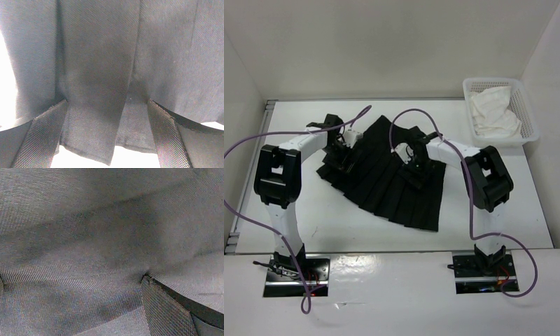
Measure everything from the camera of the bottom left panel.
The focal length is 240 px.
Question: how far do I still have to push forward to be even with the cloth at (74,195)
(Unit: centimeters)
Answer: 0.6 cm in the pointing direction.

